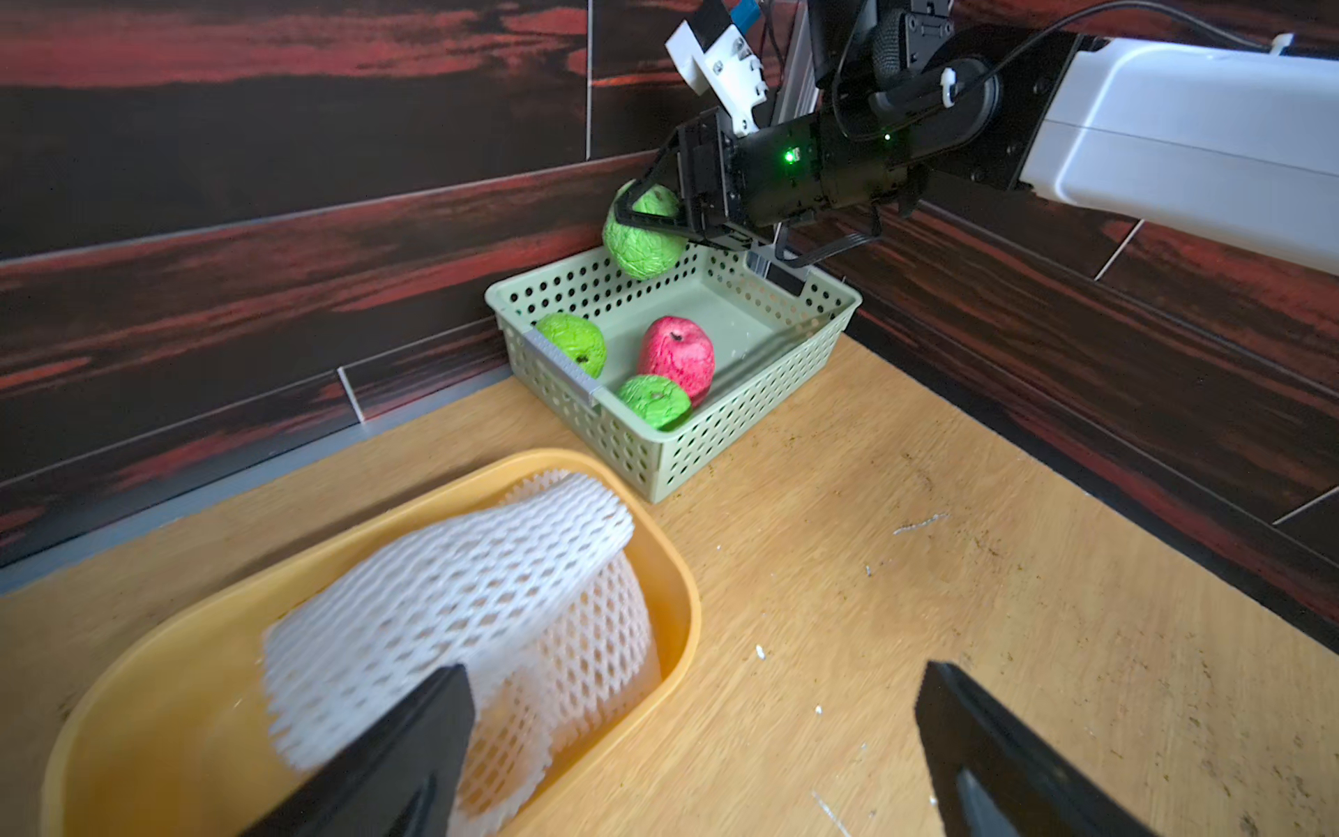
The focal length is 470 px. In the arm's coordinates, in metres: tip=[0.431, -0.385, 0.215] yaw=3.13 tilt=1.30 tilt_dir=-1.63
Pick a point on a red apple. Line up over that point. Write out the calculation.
Red apple: at (678, 356)
Where the gripper would land: below the image
Offset right in the image ~ 0.015 m
Offset up in the image ~ 0.280 m
Image right, in the arm's axes = (cos(yaw), sin(yaw)) = (cos(3.13), sin(3.13)) = (-1.000, 0.012)
Image up, in the arm's axes = (-sin(yaw), cos(yaw)) = (-0.012, -1.000)
Move = offset right * image right + offset up * image up = 0.015 * (-1.000, 0.012) + 0.280 * (-0.012, -1.000) = (-0.018, -0.280) m
Goal = tip + move = (0.431, -0.385) + (-0.018, -0.280) = (0.413, -0.665) m
Distance to move = sqrt((-0.018)**2 + (-0.280)**2) = 0.281 m
Lined up before moving (within 0.02 m)? 0.281 >= 0.02, so no
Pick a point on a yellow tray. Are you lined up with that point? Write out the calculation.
Yellow tray: at (681, 581)
Where the gripper would land: below the image
Offset right in the image ~ 0.019 m
Offset up in the image ~ 0.099 m
Image right, in the arm's axes = (cos(yaw), sin(yaw)) = (cos(3.13), sin(3.13)) = (-1.000, 0.012)
Image up, in the arm's axes = (-sin(yaw), cos(yaw)) = (-0.012, -1.000)
Move = offset right * image right + offset up * image up = 0.019 * (-1.000, 0.012) + 0.099 * (-0.012, -1.000) = (-0.020, -0.099) m
Goal = tip + move = (0.431, -0.385) + (-0.020, -0.099) = (0.411, -0.484) m
Distance to move = sqrt((-0.020)**2 + (-0.099)**2) = 0.101 m
Lined up (within 0.02 m)? 0.101 >= 0.02, so no
